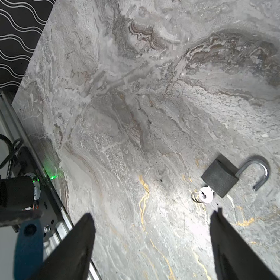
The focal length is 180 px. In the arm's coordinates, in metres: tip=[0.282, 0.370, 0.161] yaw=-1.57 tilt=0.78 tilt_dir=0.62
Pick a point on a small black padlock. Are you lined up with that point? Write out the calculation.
Small black padlock: pixel (220, 178)
Where the gripper would land, going straight down: (208, 181)
Error right in the image: about 0.013 m
Error up in the image: about 0.004 m
Image right, in the arm's axes = (cos(yaw), sin(yaw)) = (cos(-1.57), sin(-1.57)) = (0.001, -1.000)
Image up, in the arm's axes = (-sin(yaw), cos(yaw)) = (1.000, 0.001)
Move = error right * image right + error up * image up = 0.013 * (0.001, -1.000) + 0.004 * (1.000, 0.001) = (0.004, -0.013) m
New position = tip + move = (0.282, 0.370) + (0.004, -0.013) = (0.286, 0.357) m
Length of the move = sqrt(0.004^2 + (-0.013)^2) = 0.014 m
Lined up (within 0.02 m)? 0.014 < 0.02, so yes
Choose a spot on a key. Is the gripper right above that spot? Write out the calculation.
Key: pixel (206, 195)
Where the gripper would land, going straight down: (208, 181)
Error right in the image: about -0.006 m
Error up in the image: about -0.017 m
Image right, in the arm's axes = (cos(yaw), sin(yaw)) = (cos(-1.57), sin(-1.57)) = (0.001, -1.000)
Image up, in the arm's axes = (-sin(yaw), cos(yaw)) = (1.000, 0.001)
Move = error right * image right + error up * image up = -0.006 * (0.001, -1.000) + (-0.017) * (1.000, 0.001) = (-0.017, 0.006) m
New position = tip + move = (0.282, 0.370) + (-0.017, 0.006) = (0.265, 0.376) m
Length of the move = sqrt((-0.017)^2 + 0.006^2) = 0.018 m
Lined up (within 0.02 m)? 0.018 < 0.02, so yes
